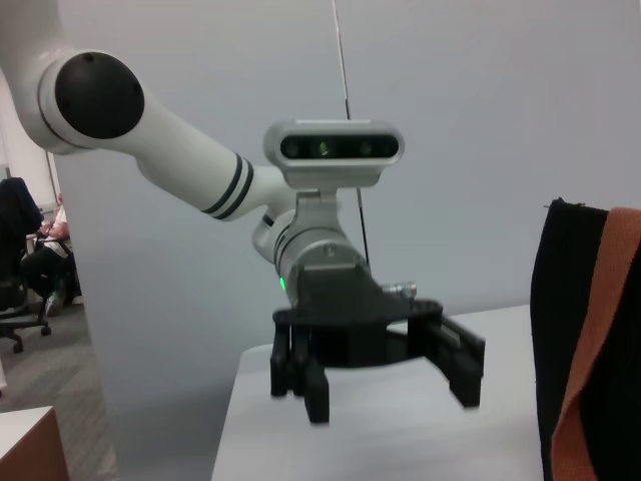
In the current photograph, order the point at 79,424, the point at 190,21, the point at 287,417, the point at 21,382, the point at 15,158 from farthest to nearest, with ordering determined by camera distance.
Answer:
the point at 15,158, the point at 21,382, the point at 79,424, the point at 190,21, the point at 287,417

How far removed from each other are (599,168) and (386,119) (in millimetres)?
303

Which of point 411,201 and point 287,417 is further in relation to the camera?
point 411,201

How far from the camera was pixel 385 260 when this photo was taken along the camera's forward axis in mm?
848

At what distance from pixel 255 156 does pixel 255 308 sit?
21.1cm

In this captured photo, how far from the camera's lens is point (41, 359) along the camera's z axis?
10.990 feet

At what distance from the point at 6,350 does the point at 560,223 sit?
12.960 feet

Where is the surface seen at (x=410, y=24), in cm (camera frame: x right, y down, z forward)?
(10.9, -28.5, 80.0)

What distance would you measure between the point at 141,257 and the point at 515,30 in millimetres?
586

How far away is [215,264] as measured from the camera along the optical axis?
2.757 feet

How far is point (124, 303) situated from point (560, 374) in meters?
0.665

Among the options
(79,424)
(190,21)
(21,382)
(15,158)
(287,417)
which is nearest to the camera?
(287,417)

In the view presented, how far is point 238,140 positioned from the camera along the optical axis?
32.03 inches

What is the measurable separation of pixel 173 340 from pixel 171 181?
412 mm

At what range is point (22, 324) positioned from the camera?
3.876 metres

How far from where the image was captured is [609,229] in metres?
0.282

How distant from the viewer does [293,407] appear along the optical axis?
23.54 inches

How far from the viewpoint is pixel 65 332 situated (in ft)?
12.711

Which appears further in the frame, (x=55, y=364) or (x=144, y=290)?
(x=55, y=364)

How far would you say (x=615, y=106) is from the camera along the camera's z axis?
2.720 feet

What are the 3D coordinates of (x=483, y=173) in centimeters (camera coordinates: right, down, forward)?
(21.4, -9.4, 83.6)

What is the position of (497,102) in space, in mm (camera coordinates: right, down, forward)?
(229, -188, 822)
